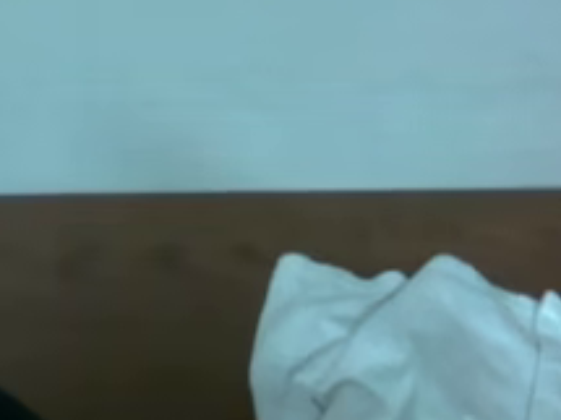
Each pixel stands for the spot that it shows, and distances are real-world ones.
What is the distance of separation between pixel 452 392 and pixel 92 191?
0.37 metres

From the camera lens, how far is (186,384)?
69.8cm

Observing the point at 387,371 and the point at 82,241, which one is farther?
the point at 82,241

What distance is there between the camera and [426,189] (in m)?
0.90

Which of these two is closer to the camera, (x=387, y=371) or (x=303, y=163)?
(x=387, y=371)

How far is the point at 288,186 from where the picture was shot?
2.833 ft

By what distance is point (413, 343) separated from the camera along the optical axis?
72.2cm

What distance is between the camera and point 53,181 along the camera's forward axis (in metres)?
0.80

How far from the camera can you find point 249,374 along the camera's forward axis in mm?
714

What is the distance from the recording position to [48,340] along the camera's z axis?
0.70 m

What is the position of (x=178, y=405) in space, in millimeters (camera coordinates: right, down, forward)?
(-82, 157, 684)

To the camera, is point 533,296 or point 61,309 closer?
point 61,309

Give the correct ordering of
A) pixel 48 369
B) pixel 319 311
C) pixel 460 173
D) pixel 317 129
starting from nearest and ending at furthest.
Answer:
pixel 48 369
pixel 319 311
pixel 317 129
pixel 460 173

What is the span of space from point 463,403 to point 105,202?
0.36 meters

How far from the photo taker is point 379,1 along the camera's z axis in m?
0.72

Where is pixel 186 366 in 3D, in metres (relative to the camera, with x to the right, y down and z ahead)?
(-0.078, 0.130, 0.710)

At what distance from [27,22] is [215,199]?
0.27 metres

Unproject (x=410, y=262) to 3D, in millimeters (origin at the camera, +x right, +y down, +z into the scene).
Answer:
(112, 47, 829)

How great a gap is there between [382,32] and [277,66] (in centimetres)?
8.8

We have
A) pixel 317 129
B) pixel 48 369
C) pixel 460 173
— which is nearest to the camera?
pixel 48 369

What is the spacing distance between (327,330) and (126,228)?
0.685 feet

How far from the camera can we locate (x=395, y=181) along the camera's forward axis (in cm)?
88.2

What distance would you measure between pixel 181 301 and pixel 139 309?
38 millimetres
